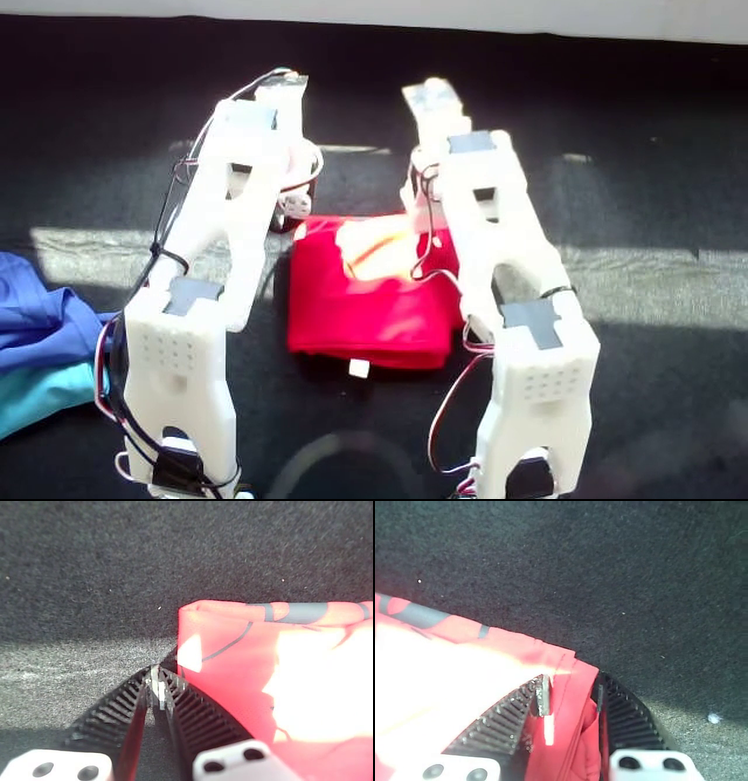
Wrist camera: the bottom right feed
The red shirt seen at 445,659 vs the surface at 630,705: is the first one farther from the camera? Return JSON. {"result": true}
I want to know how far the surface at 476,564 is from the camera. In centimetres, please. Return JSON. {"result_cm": 14.2}
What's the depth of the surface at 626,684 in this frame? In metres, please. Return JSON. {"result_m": 0.156}
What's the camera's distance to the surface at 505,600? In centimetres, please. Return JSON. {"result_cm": 14.5}
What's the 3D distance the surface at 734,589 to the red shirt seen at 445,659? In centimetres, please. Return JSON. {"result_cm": 15.6}
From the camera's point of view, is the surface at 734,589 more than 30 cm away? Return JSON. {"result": false}
